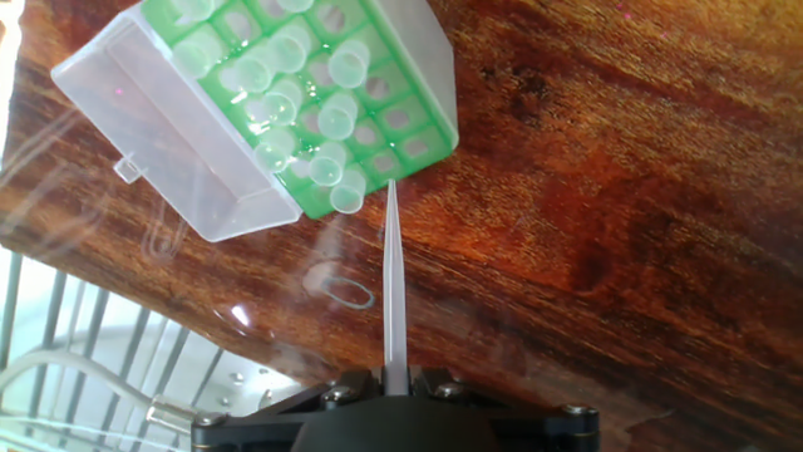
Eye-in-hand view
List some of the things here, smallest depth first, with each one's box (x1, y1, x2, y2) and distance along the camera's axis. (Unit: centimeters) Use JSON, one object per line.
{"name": "translucent plastic tube", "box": [267, 24, 311, 74], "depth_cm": 22.3}
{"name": "translucent plastic tube", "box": [329, 40, 370, 89], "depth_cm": 22.3}
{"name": "translucent plastic tube", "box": [173, 28, 225, 79], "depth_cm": 22.6}
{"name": "translucent plastic tube", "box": [221, 54, 275, 93], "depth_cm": 22.9}
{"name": "green pipette tip box", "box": [142, 0, 458, 218], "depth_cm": 23.7}
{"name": "translucent plastic tube", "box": [245, 78, 302, 127], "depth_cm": 23.8}
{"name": "translucent plastic tube", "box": [319, 93, 359, 141], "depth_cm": 23.8}
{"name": "translucent plastic tube", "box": [255, 128, 296, 173], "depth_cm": 24.9}
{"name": "translucent plastic tube", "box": [310, 142, 348, 187], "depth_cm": 25.2}
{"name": "translucent plastic tube", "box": [330, 170, 366, 215], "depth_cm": 25.8}

